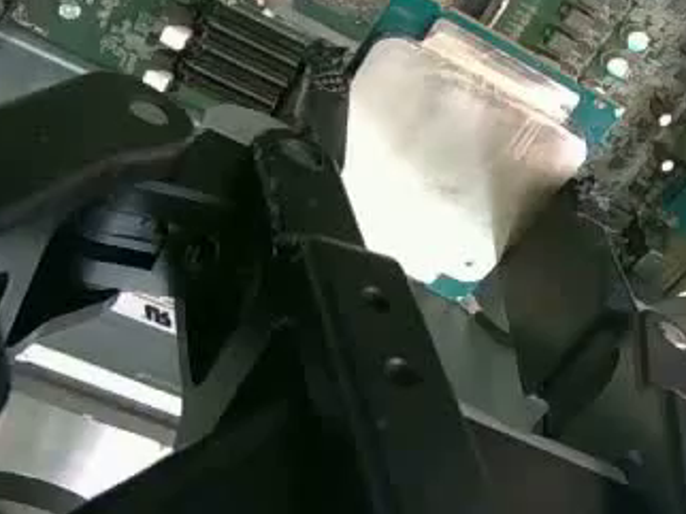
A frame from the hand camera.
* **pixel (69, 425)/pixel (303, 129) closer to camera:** pixel (303, 129)
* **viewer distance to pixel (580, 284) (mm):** 133
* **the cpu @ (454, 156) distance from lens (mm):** 146
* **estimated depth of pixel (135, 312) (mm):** 258
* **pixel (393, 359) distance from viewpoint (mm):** 80
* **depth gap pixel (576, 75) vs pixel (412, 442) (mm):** 248
